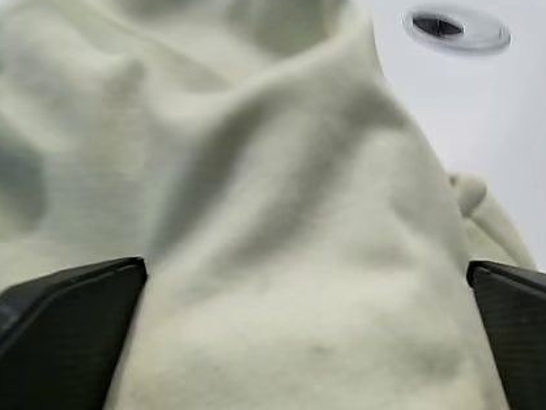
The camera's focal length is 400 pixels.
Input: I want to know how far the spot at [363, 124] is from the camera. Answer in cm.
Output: The depth is 11.0cm.
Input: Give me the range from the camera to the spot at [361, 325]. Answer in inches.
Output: The spot at [361, 325] sits about 3.1in away.
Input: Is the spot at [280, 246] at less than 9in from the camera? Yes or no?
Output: yes
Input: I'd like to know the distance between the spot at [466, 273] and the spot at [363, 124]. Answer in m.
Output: It's about 0.048m.
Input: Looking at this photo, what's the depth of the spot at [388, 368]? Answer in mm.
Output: It's about 73mm away.
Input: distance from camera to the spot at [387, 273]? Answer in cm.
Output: Maybe 8.7cm.
